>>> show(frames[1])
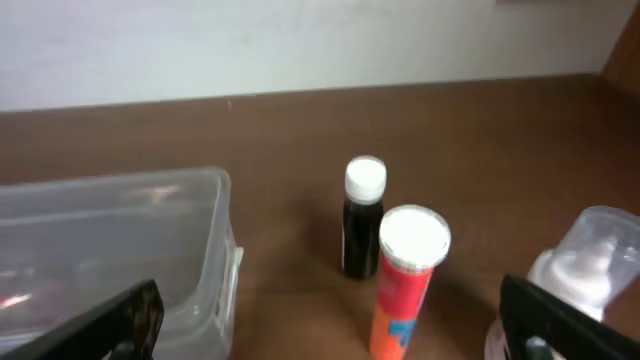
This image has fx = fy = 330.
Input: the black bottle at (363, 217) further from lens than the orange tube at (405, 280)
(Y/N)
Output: Y
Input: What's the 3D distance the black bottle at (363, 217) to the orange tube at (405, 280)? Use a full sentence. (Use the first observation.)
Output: The straight-line distance between the black bottle at (363, 217) and the orange tube at (405, 280) is 8.5 cm.
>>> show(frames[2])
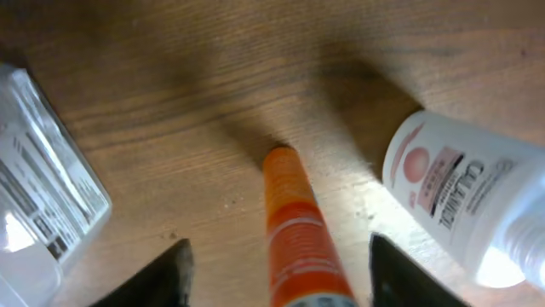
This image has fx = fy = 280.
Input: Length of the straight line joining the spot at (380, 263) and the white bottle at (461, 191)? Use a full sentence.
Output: As the crow flies, the spot at (380, 263) to the white bottle at (461, 191) is 7.1 cm.
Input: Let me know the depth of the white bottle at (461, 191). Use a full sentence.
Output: The z-distance from the camera to the white bottle at (461, 191) is 12.6 cm.
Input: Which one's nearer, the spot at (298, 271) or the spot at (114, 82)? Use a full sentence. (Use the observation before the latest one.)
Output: The spot at (298, 271) and the spot at (114, 82) differ in depth, and the closer of them is the spot at (298, 271).
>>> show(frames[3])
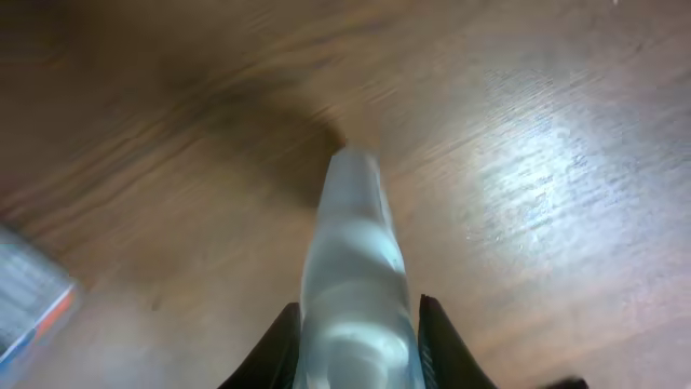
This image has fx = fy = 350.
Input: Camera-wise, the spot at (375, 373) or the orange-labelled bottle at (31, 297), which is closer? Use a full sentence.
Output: For the spot at (375, 373) versus the orange-labelled bottle at (31, 297), closer to the camera is the spot at (375, 373).
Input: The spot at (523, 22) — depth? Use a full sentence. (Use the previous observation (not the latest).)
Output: From the lens, the spot at (523, 22) is about 17.2 cm away.
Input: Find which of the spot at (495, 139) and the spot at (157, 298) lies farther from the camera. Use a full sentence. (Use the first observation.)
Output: Of the spot at (495, 139) and the spot at (157, 298), the one sitting further away is the spot at (495, 139).
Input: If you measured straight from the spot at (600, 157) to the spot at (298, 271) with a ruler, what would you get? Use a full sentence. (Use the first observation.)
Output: Going straight from the spot at (600, 157) to the spot at (298, 271) covers 41.9 cm.
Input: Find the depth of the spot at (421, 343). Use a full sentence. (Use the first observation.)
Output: Measured from the camera, the spot at (421, 343) is 25.0 cm away.
